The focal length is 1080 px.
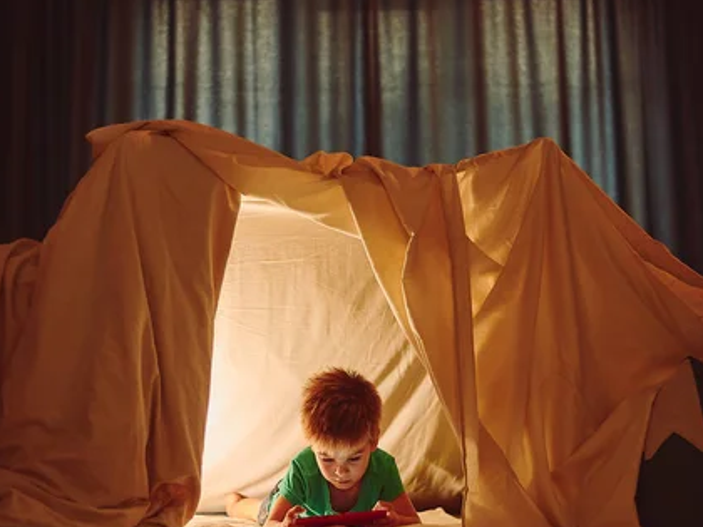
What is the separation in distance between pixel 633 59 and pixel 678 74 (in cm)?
20

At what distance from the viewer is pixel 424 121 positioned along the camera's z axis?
14.6 ft

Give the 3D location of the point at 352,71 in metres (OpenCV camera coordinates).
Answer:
(0.00, -0.79, 4.44)

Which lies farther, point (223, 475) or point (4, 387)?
point (223, 475)

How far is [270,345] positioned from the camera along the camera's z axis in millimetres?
2862

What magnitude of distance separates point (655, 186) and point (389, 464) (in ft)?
8.25

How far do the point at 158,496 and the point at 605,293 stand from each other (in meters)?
0.97

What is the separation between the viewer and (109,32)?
14.4ft

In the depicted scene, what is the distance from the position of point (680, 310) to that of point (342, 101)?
2.46 meters

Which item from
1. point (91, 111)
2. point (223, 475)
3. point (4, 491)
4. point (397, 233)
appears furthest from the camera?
point (91, 111)

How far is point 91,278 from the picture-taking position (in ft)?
6.82

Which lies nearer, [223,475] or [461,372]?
[461,372]

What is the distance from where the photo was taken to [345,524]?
2.05 metres

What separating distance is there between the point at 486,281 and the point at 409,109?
2355 millimetres

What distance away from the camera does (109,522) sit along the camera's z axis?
1.87 meters

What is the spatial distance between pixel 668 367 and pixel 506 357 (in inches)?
12.8

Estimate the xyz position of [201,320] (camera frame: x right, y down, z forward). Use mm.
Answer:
(-296, 112, 2120)

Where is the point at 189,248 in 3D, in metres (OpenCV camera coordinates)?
(-0.32, -0.03, 2.14)

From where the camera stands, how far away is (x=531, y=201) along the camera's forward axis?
220cm

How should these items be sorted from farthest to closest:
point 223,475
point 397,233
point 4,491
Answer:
point 223,475
point 397,233
point 4,491

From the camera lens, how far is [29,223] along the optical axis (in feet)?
13.9

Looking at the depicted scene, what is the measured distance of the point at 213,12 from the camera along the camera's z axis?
14.5ft
